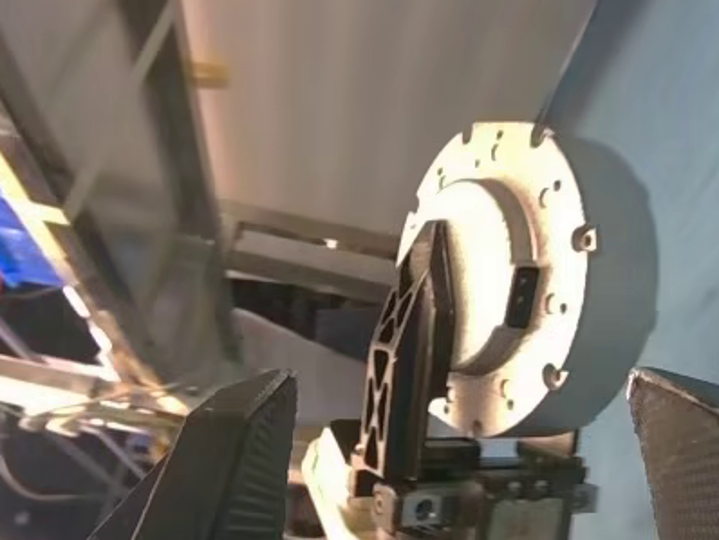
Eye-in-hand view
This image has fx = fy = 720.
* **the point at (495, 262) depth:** 16.0 cm.
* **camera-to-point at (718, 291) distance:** 29.0 cm.
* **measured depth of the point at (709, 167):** 32.5 cm.
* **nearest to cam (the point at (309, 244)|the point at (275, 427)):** The point at (275, 427).
